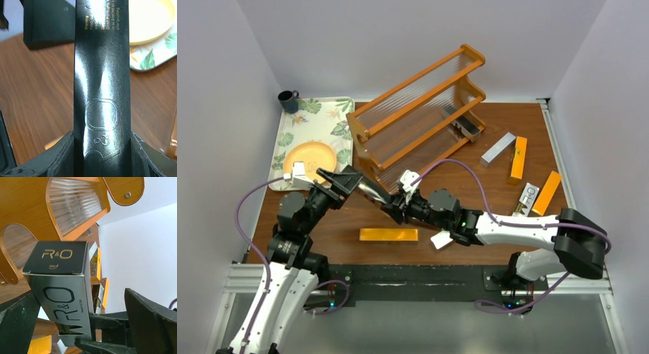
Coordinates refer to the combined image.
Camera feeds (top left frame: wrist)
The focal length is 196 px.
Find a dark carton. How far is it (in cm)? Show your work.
Pixel: (101, 88)
Edge pixels: (73, 94), (130, 94)
Span in the image = 130 - 73 = 57 px
Real span ≈ 3.8 cm
Depth = focal length × real span / span in the image = 196 × 3.8 / 57 = 13.1 cm
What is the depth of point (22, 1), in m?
0.197
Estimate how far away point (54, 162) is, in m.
0.087
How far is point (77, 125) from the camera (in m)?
0.128
